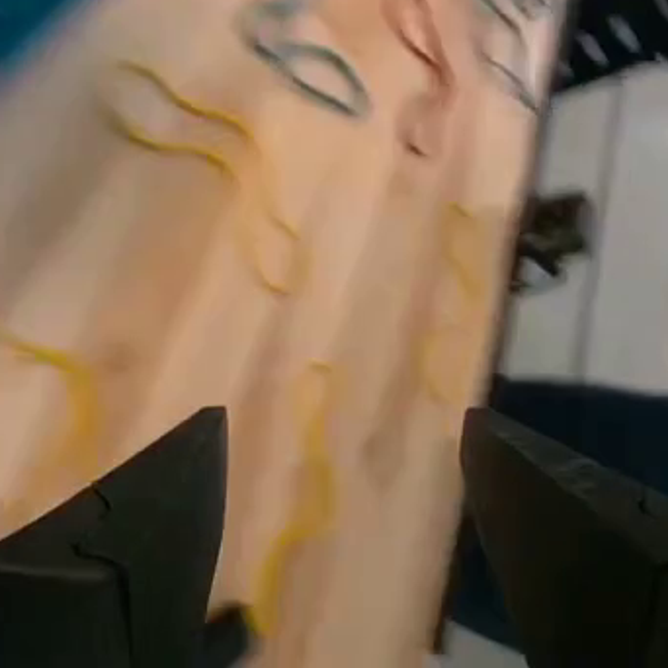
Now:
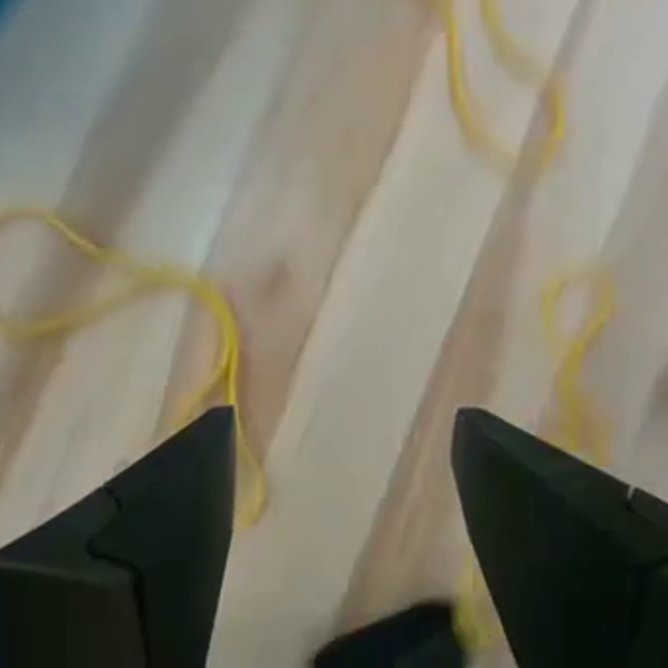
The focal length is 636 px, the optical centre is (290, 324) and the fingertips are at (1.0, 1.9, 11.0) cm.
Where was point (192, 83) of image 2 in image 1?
[72, 207]
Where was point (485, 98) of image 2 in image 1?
[261, 246]
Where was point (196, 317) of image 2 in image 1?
[59, 383]
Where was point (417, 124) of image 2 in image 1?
[217, 257]
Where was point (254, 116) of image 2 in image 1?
[113, 237]
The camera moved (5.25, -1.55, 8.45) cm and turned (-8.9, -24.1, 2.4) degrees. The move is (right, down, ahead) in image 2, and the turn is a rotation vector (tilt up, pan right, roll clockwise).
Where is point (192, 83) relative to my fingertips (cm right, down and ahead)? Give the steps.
Same point in image 1: (72, 207)
Lens distortion: small
Without the rotation = (72, 207) rotated by (8.9, 24.1, -2.4) degrees = (338, 113)
Disparity in x = 338 - 192 = 146 px
Pixels from centre = 338 - 290 = 48 px
Depth = (focal length × move right - pixels from centre × move ahead) / disparity = (636 × 5.25 - 48 × 8.45) / 146 = (3339 - 405.6) / 146 = 2933.4 / 146 = 20.1 cm
Right of the camera = (x - centre x) × depth / focal length = (192 - 290) × 20.1 / 636 = -3.1 cm
Down from the camera = (y - centre y) × depth / focal length = (83 - 324) × 20.1 / 636 = -7.6 cm
From the fingertips = (right, down, depth) - fingertips = (-3.1, -7.6, 20.1) - (1.0, 1.9, 11.0) = (-4.1, -9.5, 9.1) cm
Between the fingers? no
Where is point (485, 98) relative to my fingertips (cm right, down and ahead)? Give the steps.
Same point in image 1: (261, 246)
Lens distortion: small
Without the rotation = (261, 246) rotated by (8.9, 24.1, -2.4) degrees = (539, 127)
Disparity in x = 539 - 485 = 54 px
Pixels from centre = 539 - 290 = 249 px
Depth = (focal length × move right - pixels from centre × move ahead) / disparity = (636 × 5.25 - 249 × 8.45) / 54 = (3339 - 2104.05) / 54 = 1234.95 / 54 = 22.9 cm
Right of the camera = (x - centre x) × depth / focal length = (485 - 290) × 22.9 / 636 = 7.0 cm
Down from the camera = (y - centre y) × depth / focal length = (98 - 324) × 22.9 / 636 = -8.1 cm
From the fingertips = (right, down, depth) - fingertips = (7.0, -8.1, 22.9) - (1.0, 1.9, 11.0) = (6.0, -10.0, 11.9) cm
Between the fingers? no
